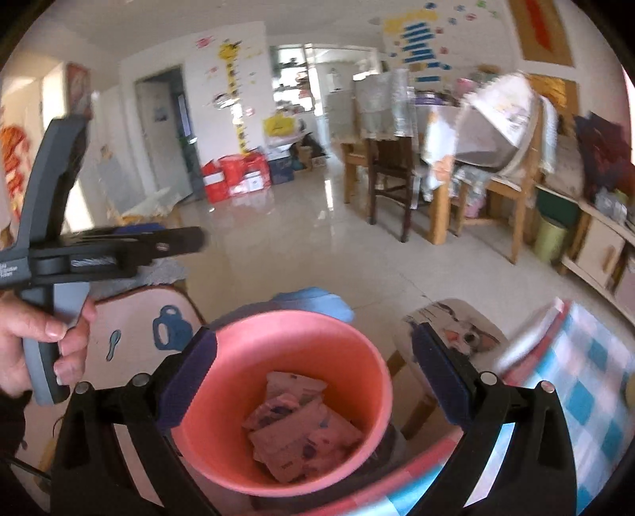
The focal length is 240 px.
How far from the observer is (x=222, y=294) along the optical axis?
117.6 cm

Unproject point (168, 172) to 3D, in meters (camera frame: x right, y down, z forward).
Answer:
(-2.034, -1.225, 2.802)

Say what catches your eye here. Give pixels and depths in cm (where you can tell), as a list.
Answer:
- plastic bag (297, 428): 29.1 cm
- checked blue cloth (587, 377)
- pink chair seat (139, 329): 45.9 cm
- cat-print stool (456, 329): 49.0 cm
- pink plastic bin (369, 369): 22.6 cm

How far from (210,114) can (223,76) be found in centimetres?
54.8

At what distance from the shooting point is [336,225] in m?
1.659

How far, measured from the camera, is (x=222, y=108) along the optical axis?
243.4 centimetres

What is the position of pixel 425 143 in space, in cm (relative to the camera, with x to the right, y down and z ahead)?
(51.4, -53.5, 94.8)

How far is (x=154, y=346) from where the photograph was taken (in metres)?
0.430

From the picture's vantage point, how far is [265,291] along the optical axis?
115.6 centimetres

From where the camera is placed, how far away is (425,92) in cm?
108.5

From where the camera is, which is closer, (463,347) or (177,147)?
(463,347)

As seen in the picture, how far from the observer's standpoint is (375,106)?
1004mm

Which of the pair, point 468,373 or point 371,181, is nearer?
point 468,373

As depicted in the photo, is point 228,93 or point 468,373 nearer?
point 468,373

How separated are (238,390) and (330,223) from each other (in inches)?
58.32

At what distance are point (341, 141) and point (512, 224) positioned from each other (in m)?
1.383

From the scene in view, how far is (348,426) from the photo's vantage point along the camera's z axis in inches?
11.34

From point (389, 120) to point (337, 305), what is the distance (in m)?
0.974
